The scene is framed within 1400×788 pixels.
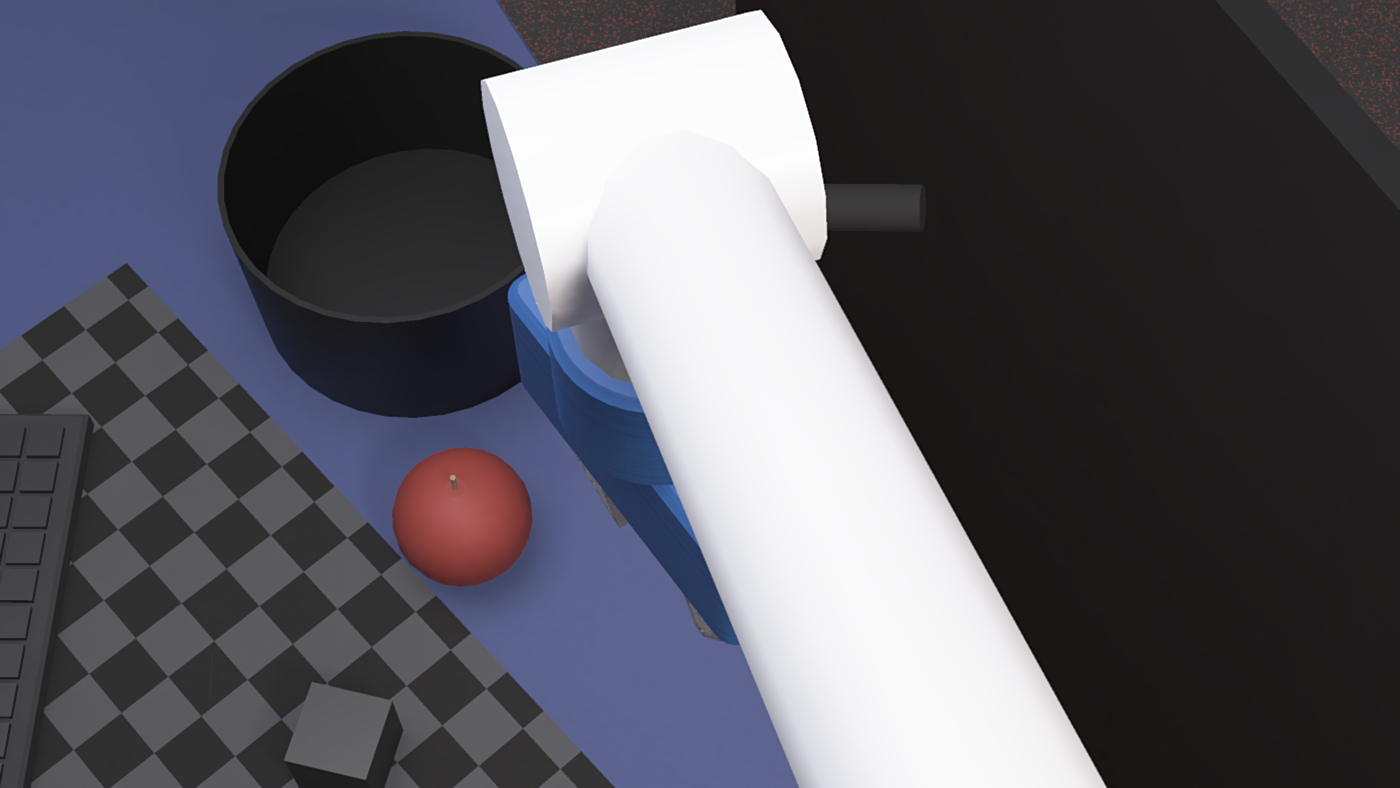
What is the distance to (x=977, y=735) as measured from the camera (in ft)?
1.190

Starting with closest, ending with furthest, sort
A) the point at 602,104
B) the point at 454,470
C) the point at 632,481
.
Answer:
1. the point at 602,104
2. the point at 632,481
3. the point at 454,470

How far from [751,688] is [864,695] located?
58.2 centimetres

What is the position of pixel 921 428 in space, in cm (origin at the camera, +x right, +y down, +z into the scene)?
(17.2, 2.7, 159.8)

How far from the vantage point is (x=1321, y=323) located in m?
0.998

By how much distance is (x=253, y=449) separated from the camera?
1.015 m

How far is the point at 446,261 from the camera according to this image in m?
1.064

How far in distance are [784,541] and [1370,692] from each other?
0.805 m

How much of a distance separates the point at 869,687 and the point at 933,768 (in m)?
0.023

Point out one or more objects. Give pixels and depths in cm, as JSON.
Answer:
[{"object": "pot", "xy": [403, 222], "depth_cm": 107.6}]

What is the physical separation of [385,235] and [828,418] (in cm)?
68.0

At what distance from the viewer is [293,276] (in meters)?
1.060

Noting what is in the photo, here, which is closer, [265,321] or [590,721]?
[590,721]

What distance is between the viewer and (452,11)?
1.151m

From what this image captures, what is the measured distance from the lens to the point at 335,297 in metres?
1.054

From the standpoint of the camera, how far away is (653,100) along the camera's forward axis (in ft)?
1.665

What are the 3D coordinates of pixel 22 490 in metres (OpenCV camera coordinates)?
(-0.325, 0.046, 0.985)

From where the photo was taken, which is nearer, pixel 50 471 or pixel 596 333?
pixel 596 333
